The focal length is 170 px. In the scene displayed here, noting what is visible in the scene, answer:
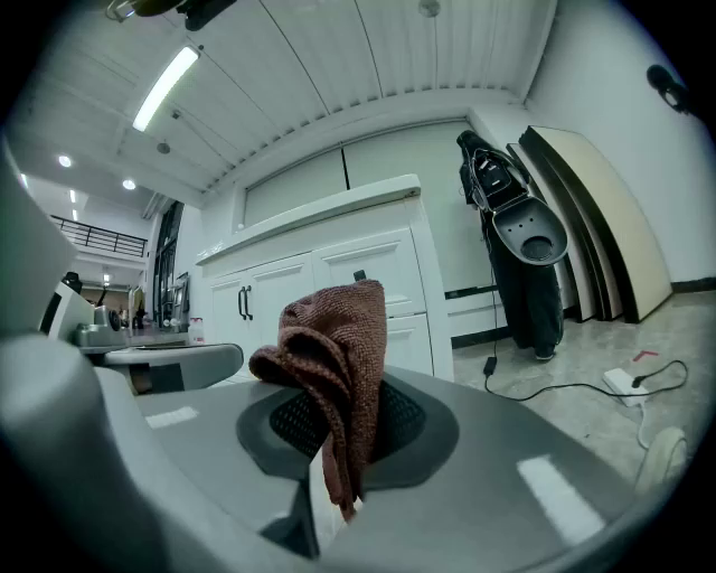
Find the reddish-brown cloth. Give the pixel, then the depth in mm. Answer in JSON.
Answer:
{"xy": [335, 347], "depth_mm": 78}

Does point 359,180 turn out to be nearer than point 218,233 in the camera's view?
Yes

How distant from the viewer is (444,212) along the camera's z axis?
1552 mm

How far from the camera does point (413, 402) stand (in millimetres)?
58

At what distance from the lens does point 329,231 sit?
496 mm

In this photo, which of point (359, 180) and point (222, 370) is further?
point (359, 180)

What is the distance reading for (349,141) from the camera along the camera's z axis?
189.4cm

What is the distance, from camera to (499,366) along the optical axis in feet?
2.38

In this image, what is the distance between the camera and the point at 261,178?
230.3 cm

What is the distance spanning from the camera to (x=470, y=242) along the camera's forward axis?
1470mm

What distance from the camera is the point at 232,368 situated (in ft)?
0.39

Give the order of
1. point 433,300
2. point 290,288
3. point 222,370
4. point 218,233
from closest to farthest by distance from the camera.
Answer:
point 222,370 → point 433,300 → point 290,288 → point 218,233

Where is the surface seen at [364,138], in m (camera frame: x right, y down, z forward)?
(0.096, -1.902, 1.845)

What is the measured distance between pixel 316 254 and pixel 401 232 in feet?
0.83

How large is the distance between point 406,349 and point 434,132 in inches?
98.38

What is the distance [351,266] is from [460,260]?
145.5 cm

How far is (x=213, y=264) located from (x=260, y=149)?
2.53 metres

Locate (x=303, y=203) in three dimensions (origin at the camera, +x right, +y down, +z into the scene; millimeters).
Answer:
(-697, -1026, 2043)
